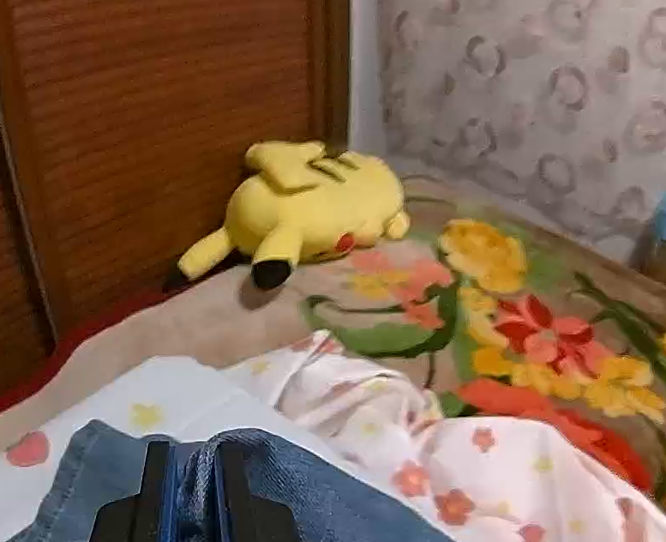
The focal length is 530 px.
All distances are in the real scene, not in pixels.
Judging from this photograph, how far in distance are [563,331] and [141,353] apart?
745 millimetres

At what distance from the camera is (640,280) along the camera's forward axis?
1086mm

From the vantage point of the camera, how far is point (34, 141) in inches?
24.64

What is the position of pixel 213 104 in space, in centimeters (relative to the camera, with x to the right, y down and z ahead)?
(-19.8, -29.6, 88.1)

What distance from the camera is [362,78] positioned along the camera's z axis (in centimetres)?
202.7

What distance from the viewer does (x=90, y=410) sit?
0.363 meters

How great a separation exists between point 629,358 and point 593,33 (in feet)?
3.668

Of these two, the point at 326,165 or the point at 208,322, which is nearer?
the point at 208,322

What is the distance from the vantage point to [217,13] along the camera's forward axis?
81.4 cm

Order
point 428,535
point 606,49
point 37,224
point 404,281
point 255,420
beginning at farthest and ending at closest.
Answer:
point 606,49
point 404,281
point 37,224
point 255,420
point 428,535

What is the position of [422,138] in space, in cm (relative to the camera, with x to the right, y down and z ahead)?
(36.6, -51.6, 202.2)

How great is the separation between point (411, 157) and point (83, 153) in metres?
1.567

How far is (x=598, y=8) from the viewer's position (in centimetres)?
139.3

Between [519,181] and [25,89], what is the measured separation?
1.654 meters

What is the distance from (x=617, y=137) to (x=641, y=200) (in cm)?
21.6

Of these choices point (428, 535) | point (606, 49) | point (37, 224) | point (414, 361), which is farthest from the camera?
point (606, 49)

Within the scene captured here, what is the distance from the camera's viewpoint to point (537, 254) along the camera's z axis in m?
1.121

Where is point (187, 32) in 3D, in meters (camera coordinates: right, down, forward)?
(-0.215, -0.395, 0.778)

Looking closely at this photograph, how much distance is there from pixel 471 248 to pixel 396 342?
37.6 cm

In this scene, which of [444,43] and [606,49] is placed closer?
[606,49]

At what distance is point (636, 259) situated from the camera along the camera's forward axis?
64.70 inches

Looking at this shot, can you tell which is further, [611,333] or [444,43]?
[444,43]

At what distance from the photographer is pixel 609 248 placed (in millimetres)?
1703
